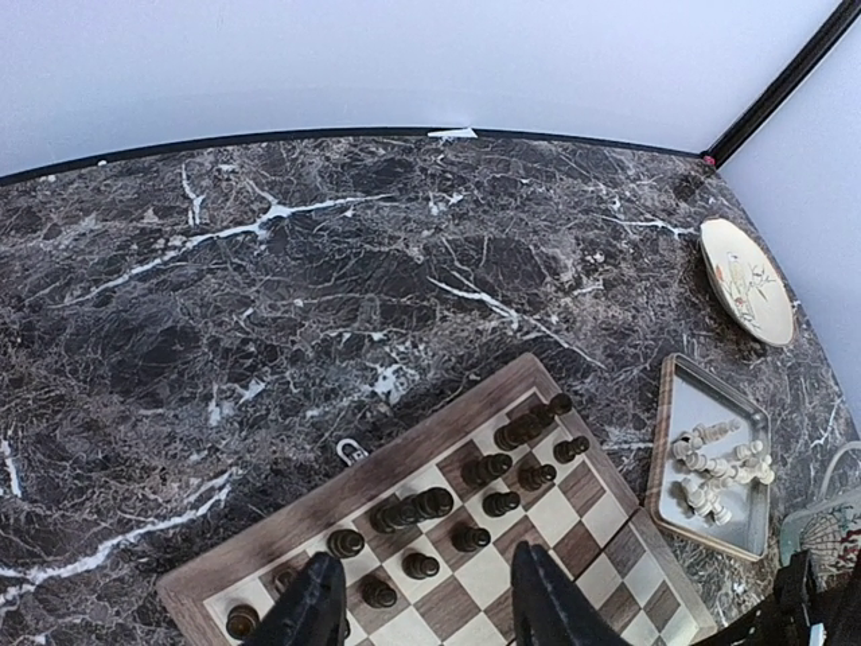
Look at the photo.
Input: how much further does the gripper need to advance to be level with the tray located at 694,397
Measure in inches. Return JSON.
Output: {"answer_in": 10.7}
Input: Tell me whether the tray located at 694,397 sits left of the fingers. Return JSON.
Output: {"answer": false}
